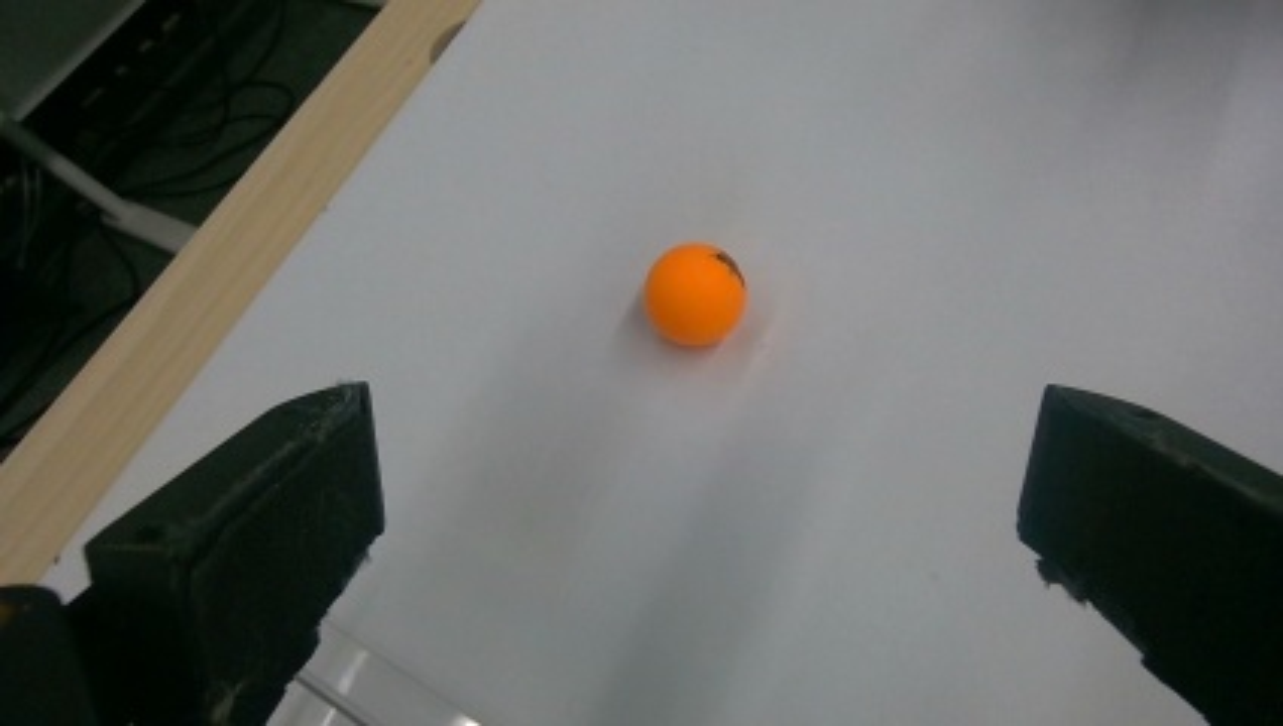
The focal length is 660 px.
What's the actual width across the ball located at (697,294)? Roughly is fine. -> Looks like 4 centimetres.
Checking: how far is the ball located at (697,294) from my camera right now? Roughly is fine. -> Depth: 25 centimetres.
